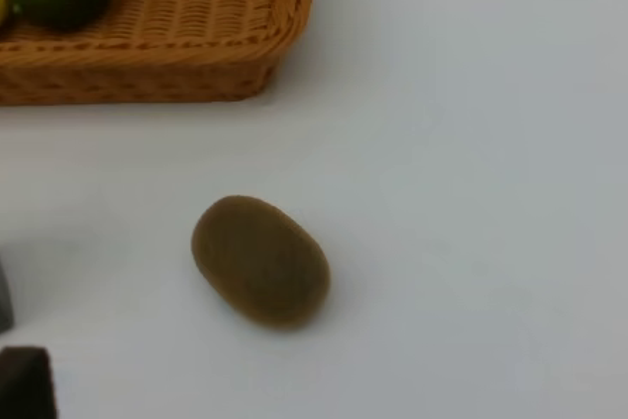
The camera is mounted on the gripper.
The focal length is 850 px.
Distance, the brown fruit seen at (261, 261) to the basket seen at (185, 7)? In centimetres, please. 28.2 centimetres
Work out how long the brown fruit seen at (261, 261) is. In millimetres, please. 82 millimetres
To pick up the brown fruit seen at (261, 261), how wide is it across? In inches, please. 2.1 inches
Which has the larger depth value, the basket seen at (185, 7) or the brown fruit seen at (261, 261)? The basket
